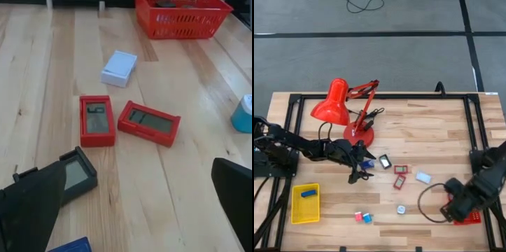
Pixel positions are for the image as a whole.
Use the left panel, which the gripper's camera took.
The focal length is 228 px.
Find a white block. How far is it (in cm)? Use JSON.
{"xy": [119, 68], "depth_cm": 30.5}
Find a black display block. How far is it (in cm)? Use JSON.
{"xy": [79, 173], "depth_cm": 19.7}
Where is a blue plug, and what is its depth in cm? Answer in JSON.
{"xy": [251, 113], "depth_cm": 24.5}
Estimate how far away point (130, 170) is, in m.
0.217
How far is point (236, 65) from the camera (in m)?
0.368
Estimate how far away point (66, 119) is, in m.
0.254
